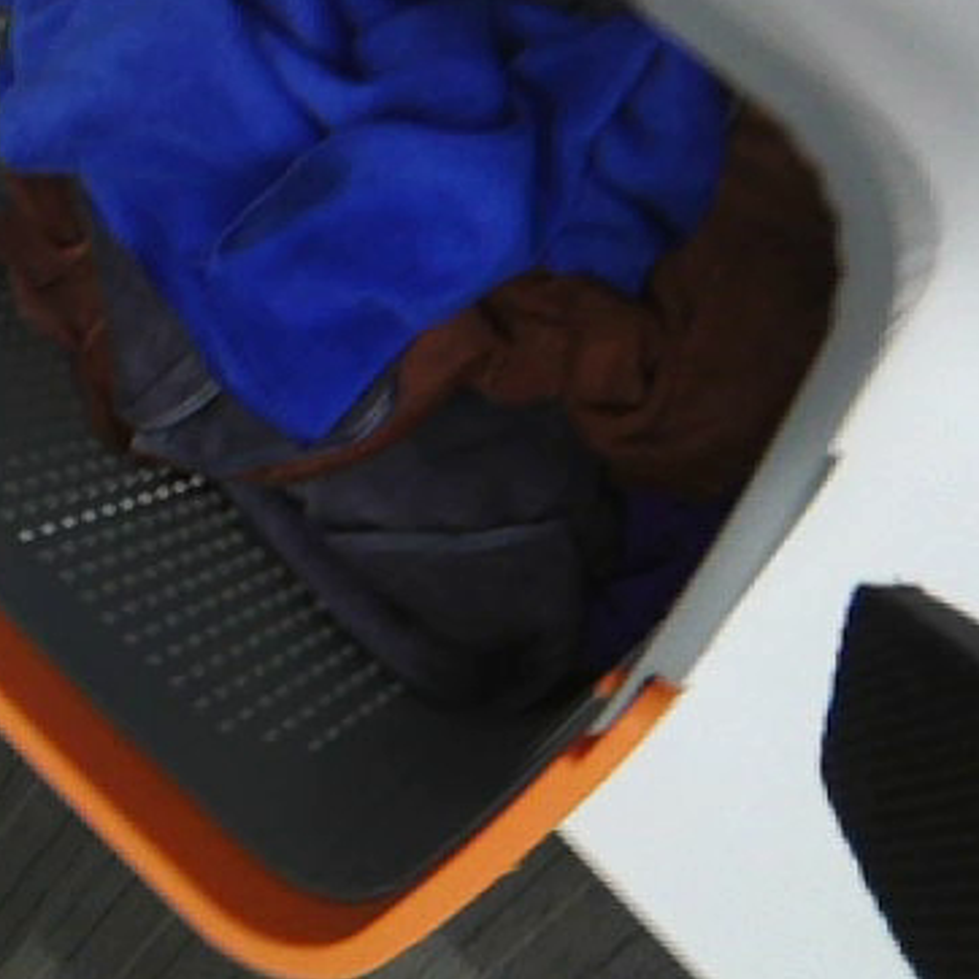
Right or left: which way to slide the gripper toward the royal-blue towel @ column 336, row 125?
From what I can see, right.
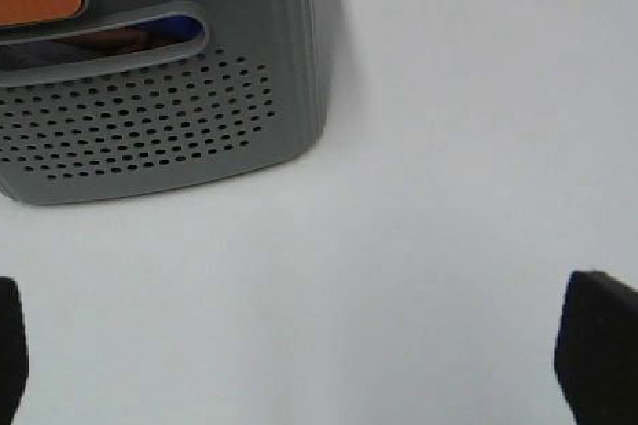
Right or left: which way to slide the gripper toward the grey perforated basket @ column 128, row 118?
From what I can see, left.
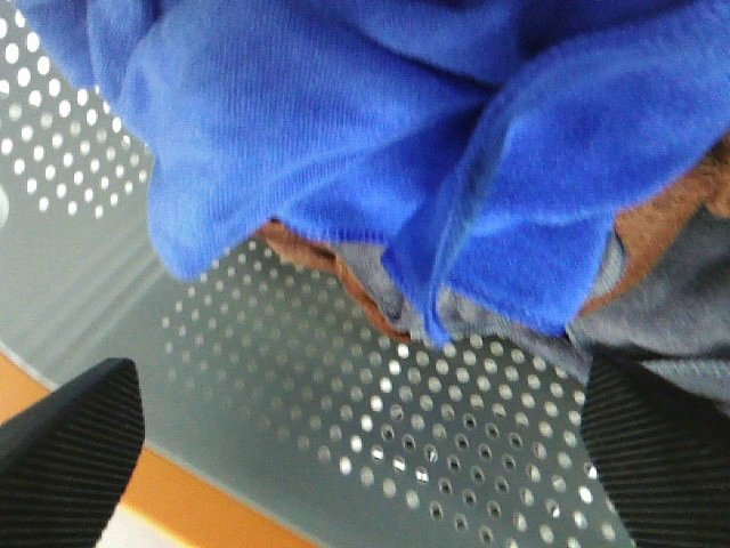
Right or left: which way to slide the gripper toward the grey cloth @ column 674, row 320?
From what I can see, right.
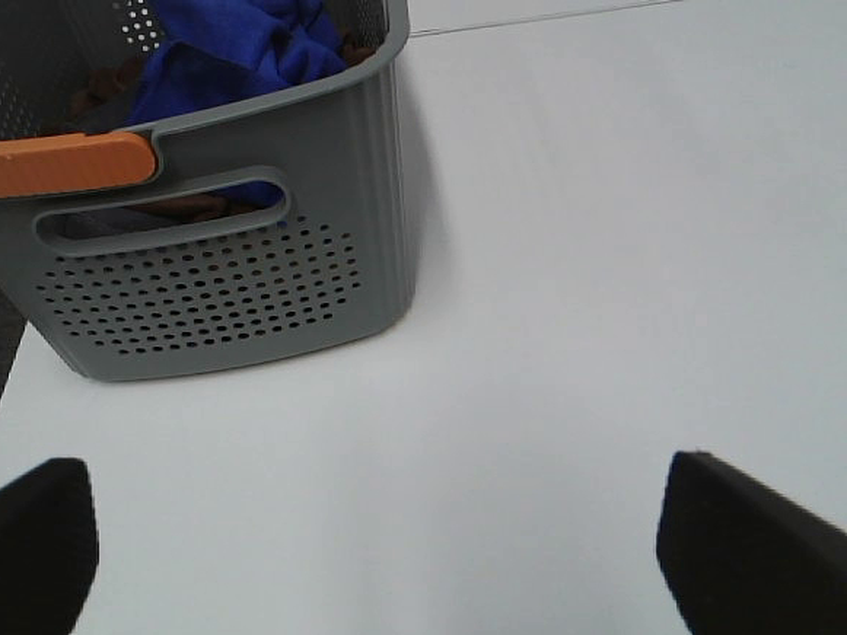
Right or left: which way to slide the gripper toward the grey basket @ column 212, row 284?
From what I can see, left.
